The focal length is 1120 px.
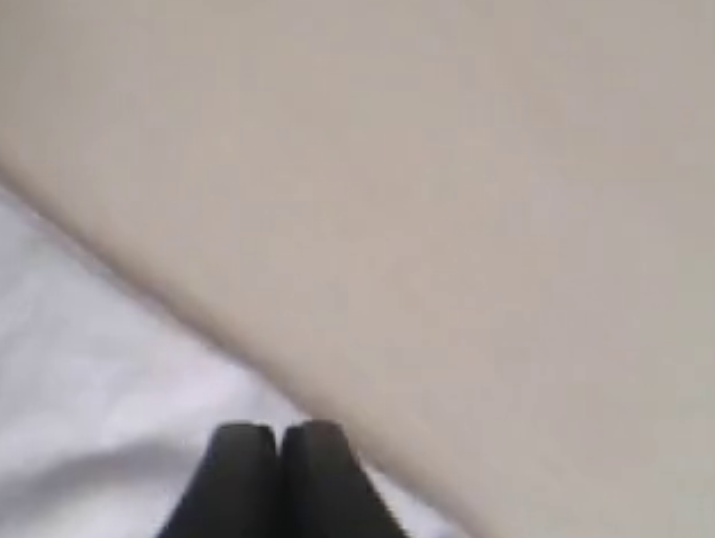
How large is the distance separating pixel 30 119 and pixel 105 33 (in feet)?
0.056

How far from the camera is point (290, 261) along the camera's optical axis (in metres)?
0.175

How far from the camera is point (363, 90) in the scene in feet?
0.576

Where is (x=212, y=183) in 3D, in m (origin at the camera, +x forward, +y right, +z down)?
(0.170, -0.022, -0.013)

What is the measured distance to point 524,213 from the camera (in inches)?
7.36

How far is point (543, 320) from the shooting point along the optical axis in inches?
7.50

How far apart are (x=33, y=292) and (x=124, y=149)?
0.025 metres

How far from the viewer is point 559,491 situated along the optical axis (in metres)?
0.195

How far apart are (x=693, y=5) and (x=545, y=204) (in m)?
0.042

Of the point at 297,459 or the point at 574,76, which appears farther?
the point at 574,76

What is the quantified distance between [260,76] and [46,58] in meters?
0.032

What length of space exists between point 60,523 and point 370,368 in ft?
0.174

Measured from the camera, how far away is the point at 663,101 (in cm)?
19.2

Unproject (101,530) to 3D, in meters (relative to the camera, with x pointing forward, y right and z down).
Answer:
(0.171, -0.039, 0.039)

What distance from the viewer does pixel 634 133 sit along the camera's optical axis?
19.1cm

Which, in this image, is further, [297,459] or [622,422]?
[622,422]

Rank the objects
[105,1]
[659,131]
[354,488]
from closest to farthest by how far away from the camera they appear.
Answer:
[354,488]
[105,1]
[659,131]

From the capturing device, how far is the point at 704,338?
200 millimetres

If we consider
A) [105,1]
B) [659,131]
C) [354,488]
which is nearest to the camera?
[354,488]

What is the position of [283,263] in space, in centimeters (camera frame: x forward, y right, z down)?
(17.5, -1.2, -0.1)

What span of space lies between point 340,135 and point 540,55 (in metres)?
0.037

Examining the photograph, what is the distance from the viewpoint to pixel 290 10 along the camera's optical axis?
0.170m

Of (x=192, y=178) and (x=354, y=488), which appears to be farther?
(x=192, y=178)
